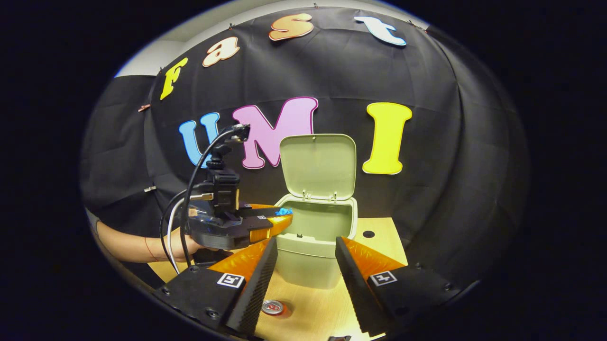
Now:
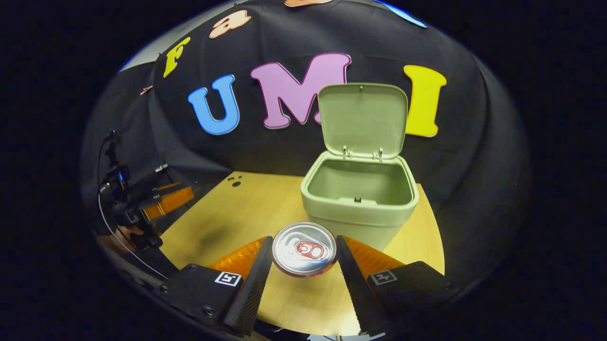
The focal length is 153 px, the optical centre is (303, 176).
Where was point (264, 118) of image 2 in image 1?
[243, 159]
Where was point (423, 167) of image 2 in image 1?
[392, 202]
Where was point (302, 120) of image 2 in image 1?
[275, 163]
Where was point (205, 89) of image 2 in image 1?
[194, 122]
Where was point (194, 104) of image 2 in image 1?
[184, 135]
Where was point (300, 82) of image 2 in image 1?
[273, 127]
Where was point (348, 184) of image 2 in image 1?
[310, 222]
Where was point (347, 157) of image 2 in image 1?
[306, 199]
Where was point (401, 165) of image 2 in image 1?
[352, 205]
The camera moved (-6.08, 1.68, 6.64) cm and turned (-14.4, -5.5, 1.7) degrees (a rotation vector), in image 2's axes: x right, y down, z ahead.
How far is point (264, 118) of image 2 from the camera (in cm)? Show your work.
Match in image 1: (243, 159)
Lens distortion: too large to triangulate
Depth ≈ 54.0 cm
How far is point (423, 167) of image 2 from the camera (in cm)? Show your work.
Match in image 1: (392, 202)
Lens distortion: too large to triangulate
Depth ≈ 50.8 cm
